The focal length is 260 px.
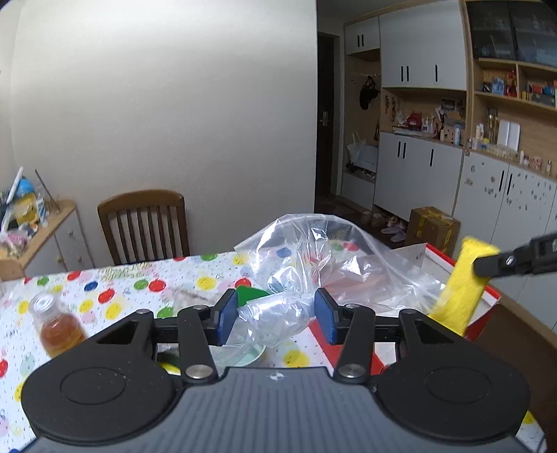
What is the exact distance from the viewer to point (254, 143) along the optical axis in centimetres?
119.9

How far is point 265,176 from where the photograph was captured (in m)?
1.285

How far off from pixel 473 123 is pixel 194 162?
6.282ft

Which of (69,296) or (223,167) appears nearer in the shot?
(69,296)

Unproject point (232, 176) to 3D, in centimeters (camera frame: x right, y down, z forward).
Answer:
(-20.7, -26.4, 122.7)

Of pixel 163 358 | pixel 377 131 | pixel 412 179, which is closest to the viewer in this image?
pixel 163 358

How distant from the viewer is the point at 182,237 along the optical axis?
44.55 inches

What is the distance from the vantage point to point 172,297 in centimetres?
48.2

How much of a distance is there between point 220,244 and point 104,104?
0.914 metres

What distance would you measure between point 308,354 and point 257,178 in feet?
3.373

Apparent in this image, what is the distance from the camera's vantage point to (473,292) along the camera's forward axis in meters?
0.166

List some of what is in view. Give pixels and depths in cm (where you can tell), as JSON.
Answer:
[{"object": "wooden chair", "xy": [146, 223], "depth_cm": 113.5}, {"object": "dotted cloth", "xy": [104, 293], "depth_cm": 47.1}, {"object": "pale bowl", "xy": [244, 352]}, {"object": "sponge", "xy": [463, 286], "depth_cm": 17.3}, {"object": "crumpled clear plastic bag", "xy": [313, 258]}, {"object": "box", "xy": [487, 296], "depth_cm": 31.5}]

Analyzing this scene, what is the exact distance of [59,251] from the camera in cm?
75.1

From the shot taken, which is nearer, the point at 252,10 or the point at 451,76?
the point at 252,10

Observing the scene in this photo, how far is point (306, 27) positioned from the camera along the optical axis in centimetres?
101.6

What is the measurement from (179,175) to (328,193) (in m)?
2.423

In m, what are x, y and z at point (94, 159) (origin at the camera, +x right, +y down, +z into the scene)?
(-0.820, -0.326, 0.938)

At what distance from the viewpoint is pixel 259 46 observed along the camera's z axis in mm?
1000
